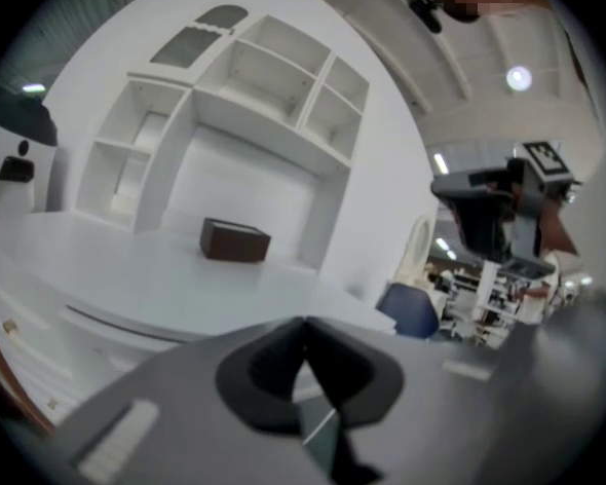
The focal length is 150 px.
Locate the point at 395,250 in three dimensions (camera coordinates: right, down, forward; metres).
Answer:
(0.892, 0.075, 1.353)

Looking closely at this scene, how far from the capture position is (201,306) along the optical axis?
0.18 m

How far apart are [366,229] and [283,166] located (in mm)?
709

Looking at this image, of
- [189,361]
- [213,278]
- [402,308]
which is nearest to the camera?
[189,361]

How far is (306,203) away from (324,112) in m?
0.51

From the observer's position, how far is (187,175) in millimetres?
536

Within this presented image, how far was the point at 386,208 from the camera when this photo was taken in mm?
1151

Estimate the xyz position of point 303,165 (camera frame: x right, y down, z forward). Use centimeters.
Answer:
(0.3, -39.3, 74.3)

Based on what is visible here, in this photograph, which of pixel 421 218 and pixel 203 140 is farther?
pixel 421 218

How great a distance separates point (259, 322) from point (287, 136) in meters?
0.61

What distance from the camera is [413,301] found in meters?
0.80

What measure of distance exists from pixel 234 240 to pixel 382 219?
44.11 inches

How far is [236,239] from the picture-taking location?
42.2 centimetres

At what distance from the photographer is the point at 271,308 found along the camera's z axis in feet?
0.83

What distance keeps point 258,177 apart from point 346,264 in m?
0.77

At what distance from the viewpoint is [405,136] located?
1.17 meters

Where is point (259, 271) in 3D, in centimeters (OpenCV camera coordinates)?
(-12.5, 8.4, 43.1)

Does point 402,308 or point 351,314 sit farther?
point 402,308

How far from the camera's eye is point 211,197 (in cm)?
60.1

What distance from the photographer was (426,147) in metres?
4.25

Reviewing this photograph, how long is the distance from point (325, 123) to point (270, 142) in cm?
39.1

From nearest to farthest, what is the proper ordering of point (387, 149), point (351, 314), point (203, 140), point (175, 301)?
1. point (175, 301)
2. point (351, 314)
3. point (203, 140)
4. point (387, 149)
